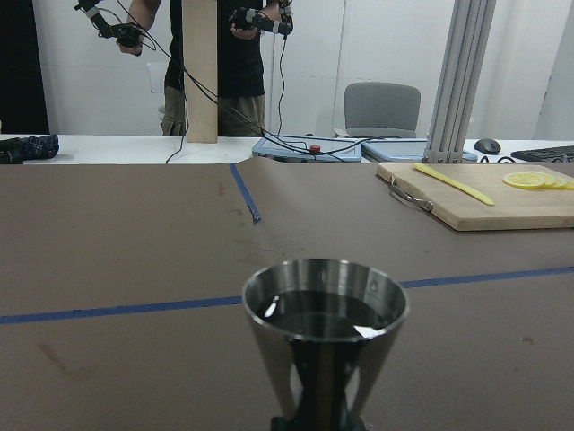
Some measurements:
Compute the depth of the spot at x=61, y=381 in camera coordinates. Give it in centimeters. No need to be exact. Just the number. 25
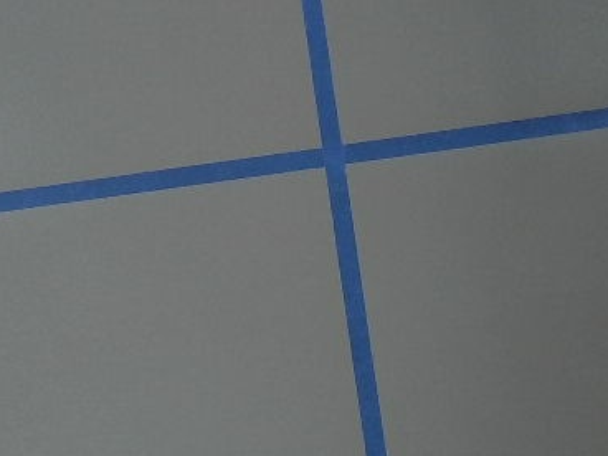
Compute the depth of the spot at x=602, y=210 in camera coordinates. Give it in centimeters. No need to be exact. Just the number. 39
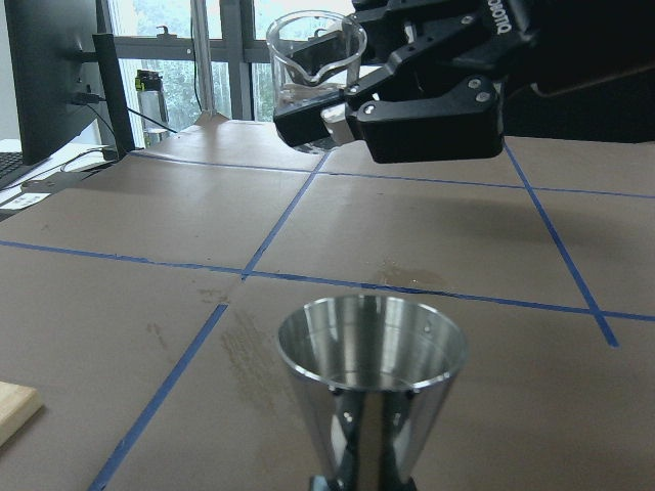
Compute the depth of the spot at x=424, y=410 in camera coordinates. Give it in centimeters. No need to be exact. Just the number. 20
